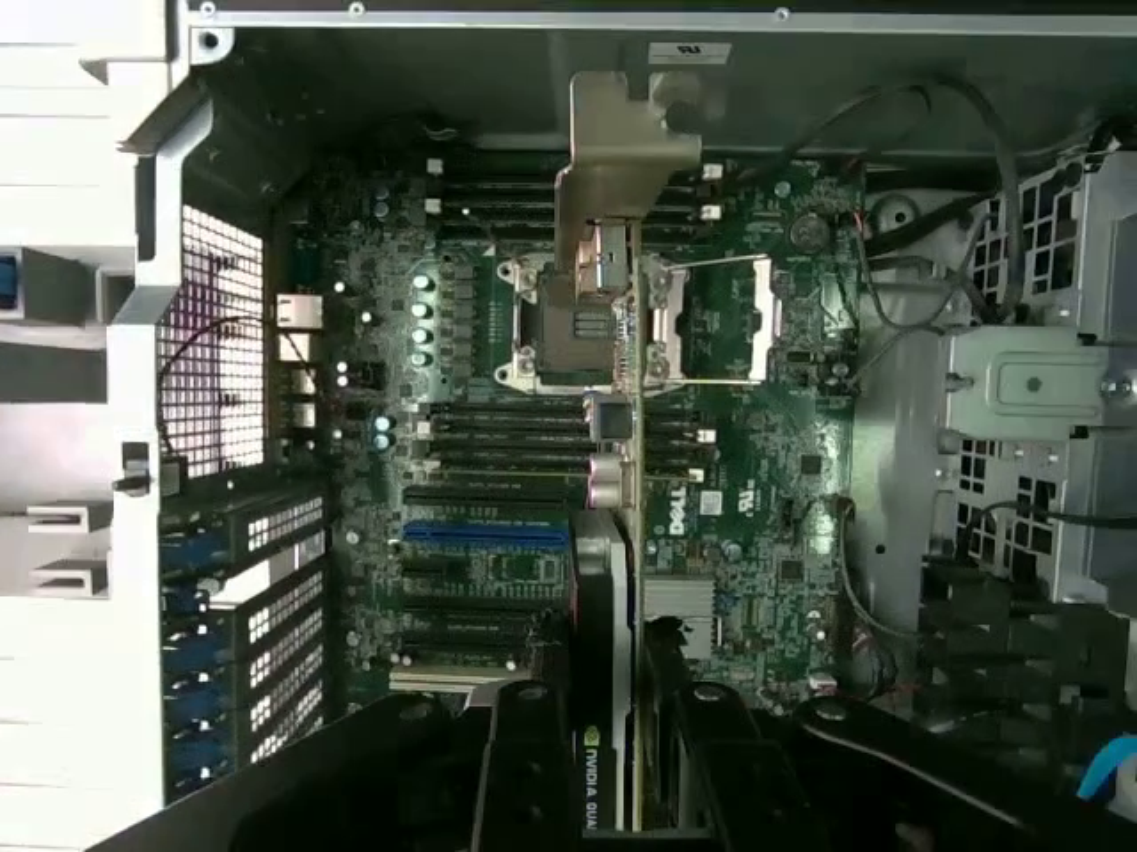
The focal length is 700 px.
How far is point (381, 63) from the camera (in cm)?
26.8
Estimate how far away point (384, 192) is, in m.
0.37
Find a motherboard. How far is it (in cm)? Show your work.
Position in the image: (464, 359)
Opposite edges: (321, 423), (850, 432)
Apparent size = sqrt((850 - 321)^2 + (432 - 423)^2) = 529 px
Physical size ≈ 29.1 cm
Depth = focal length * physical size / apparent size = 700 * 29.1 / 529 = 38.5 cm
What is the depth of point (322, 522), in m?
0.38
